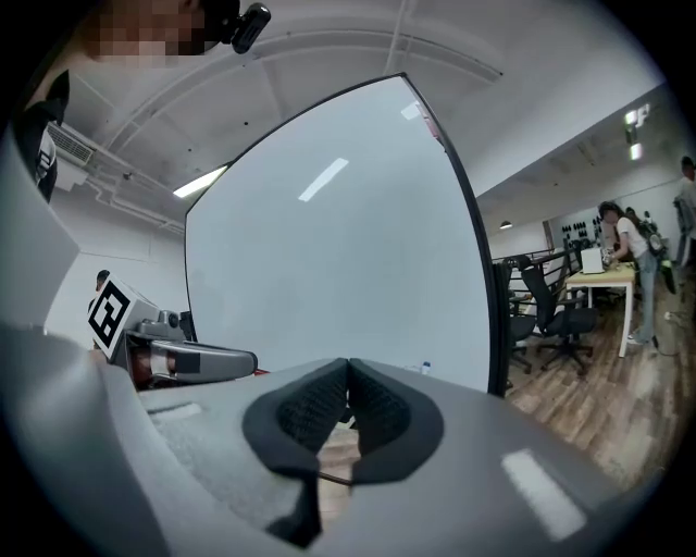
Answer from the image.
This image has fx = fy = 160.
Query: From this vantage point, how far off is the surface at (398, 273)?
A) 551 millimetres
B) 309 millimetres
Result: B) 309 millimetres
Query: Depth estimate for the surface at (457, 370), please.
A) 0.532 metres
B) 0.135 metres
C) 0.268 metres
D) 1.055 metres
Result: C) 0.268 metres
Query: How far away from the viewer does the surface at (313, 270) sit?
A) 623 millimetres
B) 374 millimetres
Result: B) 374 millimetres
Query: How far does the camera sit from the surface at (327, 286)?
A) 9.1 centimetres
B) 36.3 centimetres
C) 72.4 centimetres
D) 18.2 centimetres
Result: B) 36.3 centimetres
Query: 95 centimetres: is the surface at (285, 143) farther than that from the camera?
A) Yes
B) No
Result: B) No
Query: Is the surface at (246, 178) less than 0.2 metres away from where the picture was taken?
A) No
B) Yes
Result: A) No
